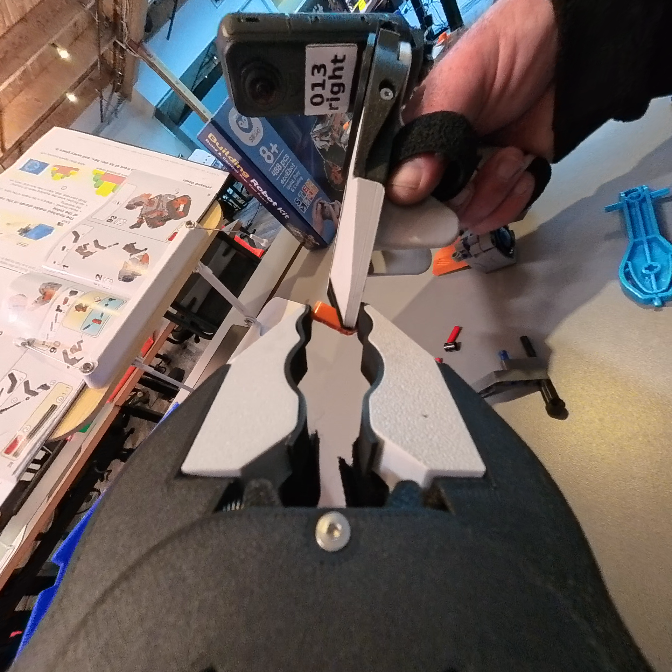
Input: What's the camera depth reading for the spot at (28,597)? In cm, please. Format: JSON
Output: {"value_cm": 179.8}
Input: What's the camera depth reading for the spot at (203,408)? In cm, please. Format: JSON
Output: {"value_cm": 7.8}
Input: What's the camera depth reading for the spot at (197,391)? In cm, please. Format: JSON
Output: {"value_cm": 8.3}
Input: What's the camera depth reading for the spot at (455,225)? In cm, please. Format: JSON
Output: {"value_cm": 13.9}
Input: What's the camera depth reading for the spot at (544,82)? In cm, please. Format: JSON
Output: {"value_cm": 13.8}
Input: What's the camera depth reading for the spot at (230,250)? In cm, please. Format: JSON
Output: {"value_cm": 148.1}
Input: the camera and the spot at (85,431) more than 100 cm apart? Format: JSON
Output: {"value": true}
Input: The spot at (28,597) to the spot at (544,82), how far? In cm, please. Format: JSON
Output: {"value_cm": 319.8}
